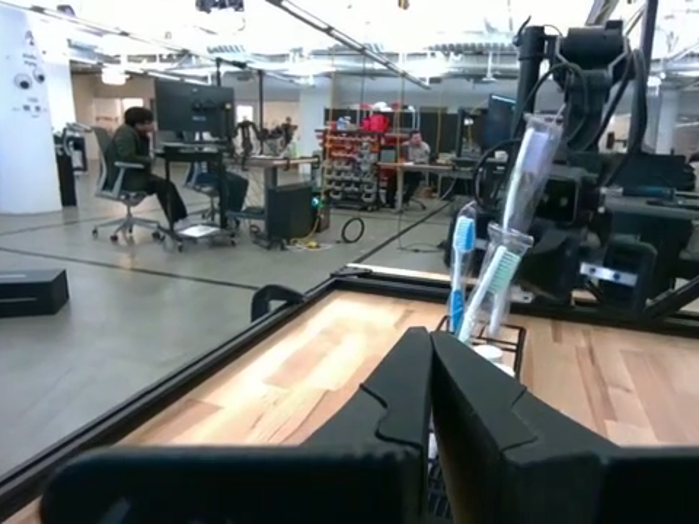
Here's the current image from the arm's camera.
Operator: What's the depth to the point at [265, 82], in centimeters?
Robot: The point at [265, 82] has a depth from the camera of 483.1 cm.
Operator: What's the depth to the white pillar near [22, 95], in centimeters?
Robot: The white pillar near [22, 95] has a depth from the camera of 403.1 cm.
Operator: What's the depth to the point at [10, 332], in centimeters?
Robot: The point at [10, 332] has a depth from the camera of 244.5 cm.
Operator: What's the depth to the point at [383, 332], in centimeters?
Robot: The point at [383, 332] has a depth from the camera of 64.8 cm.
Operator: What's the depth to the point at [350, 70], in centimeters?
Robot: The point at [350, 70] has a depth from the camera of 475.9 cm.
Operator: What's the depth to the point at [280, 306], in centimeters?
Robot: The point at [280, 306] has a depth from the camera of 71.3 cm.
